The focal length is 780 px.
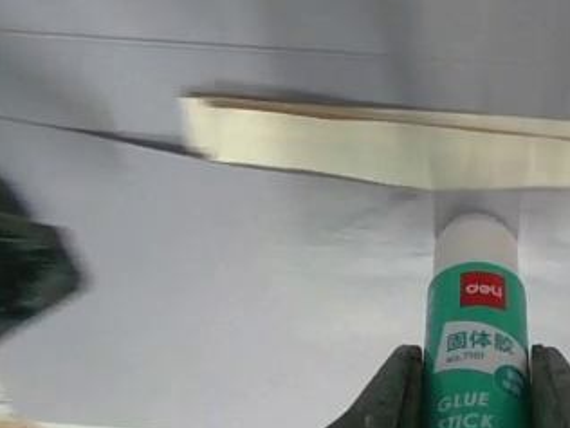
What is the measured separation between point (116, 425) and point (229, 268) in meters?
0.071

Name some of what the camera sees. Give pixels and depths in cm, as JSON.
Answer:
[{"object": "grey-lilac envelope", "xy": [251, 277], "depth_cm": 18.3}, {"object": "cream letter", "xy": [504, 147], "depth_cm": 14.9}, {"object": "green-and-white glue stick", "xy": [480, 421], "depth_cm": 11.7}]

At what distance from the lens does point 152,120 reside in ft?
0.540

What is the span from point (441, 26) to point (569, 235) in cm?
5.3

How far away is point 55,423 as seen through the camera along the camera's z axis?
0.760 ft

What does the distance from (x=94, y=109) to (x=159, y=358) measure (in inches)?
2.71

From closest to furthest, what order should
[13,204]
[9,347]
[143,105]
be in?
[143,105], [13,204], [9,347]

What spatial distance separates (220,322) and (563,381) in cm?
9.9

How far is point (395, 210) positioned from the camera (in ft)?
0.536

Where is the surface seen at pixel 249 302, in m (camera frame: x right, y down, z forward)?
(-0.007, 0.021, 0.188)

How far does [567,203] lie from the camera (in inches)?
6.02

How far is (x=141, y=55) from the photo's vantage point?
15.7 cm

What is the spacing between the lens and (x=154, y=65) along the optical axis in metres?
0.157

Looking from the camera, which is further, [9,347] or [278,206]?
[9,347]

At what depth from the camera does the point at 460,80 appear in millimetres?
143

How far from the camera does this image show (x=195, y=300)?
191 mm

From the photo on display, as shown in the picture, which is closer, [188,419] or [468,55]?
[468,55]

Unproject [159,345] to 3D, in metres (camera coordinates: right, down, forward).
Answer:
(-0.029, 0.033, 0.203)
